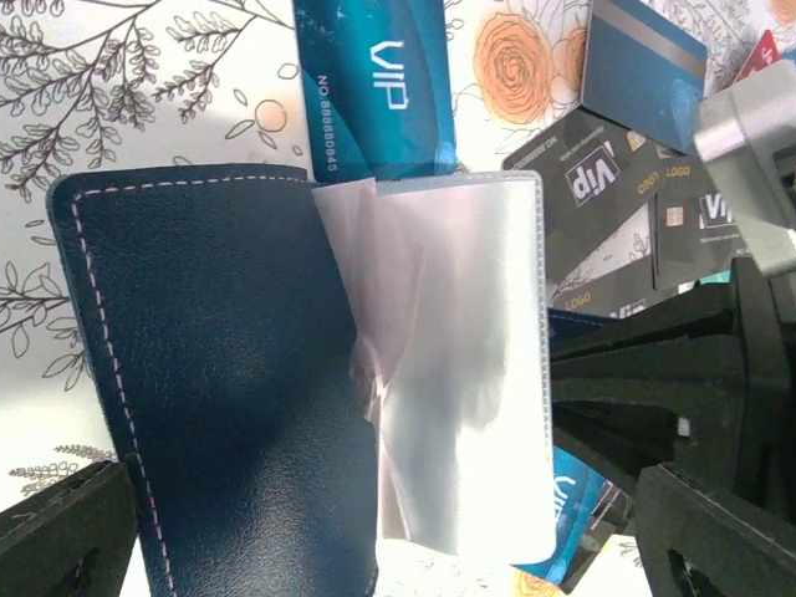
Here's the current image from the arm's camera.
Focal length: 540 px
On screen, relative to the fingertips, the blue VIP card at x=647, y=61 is higher.
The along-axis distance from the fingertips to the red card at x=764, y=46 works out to 22.7 centimetres.
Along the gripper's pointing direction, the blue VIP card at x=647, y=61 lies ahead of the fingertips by 18.2 centimetres.
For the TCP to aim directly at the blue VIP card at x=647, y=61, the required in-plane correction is 11.3 centimetres right and 6.6 centimetres up.
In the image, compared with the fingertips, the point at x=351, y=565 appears lower.
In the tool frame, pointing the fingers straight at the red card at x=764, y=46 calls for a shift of 19.0 centimetres right and 7.2 centimetres up.
